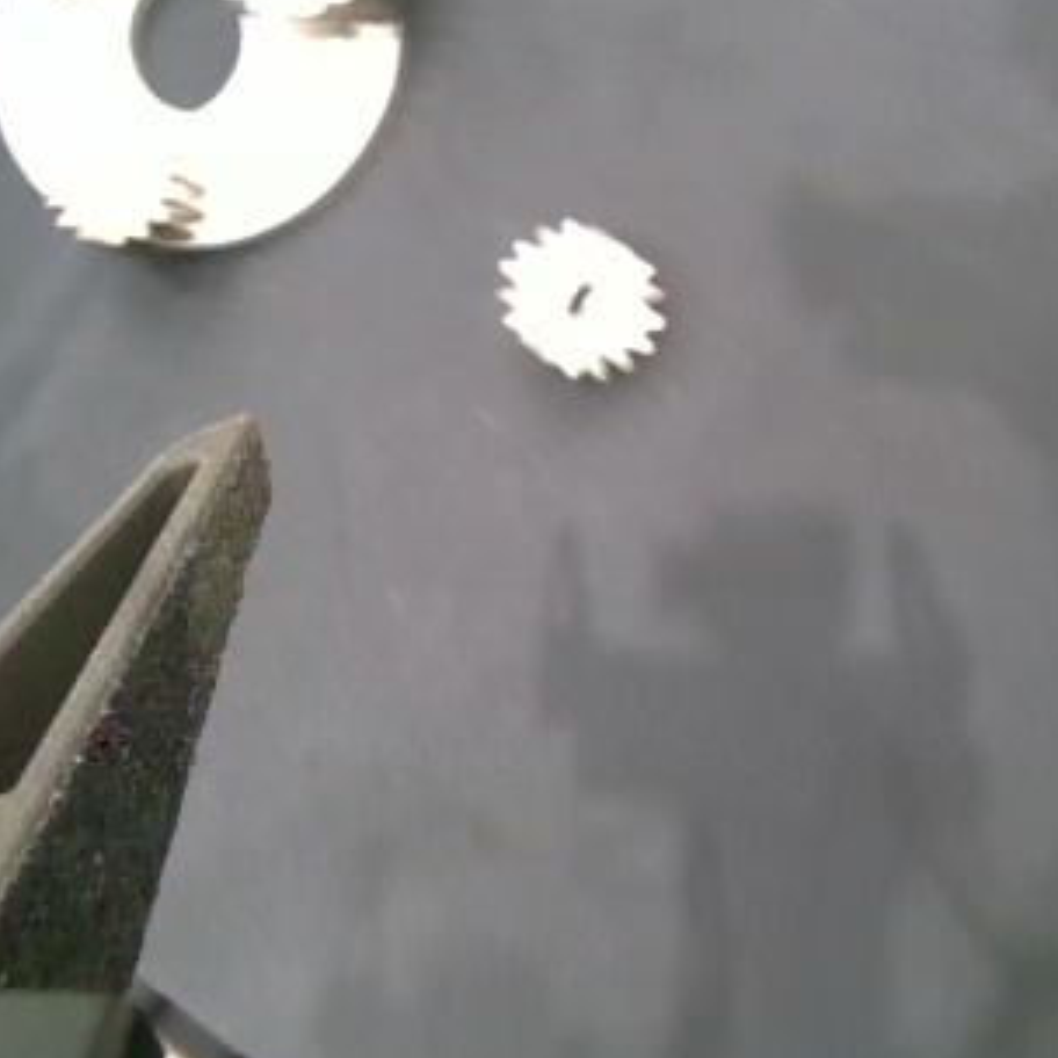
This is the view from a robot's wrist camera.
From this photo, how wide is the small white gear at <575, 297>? 0.048 m
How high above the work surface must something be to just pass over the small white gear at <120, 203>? 0.036 m
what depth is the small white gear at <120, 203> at 0.346 m
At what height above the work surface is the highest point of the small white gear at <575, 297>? 0.027 m
